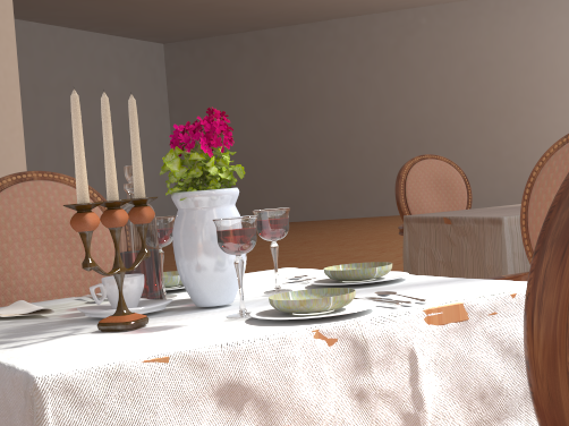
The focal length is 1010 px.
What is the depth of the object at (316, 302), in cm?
134.5
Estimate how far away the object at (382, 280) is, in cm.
170.1
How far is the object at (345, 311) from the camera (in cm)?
134.5
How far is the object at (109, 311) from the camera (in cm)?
149.8
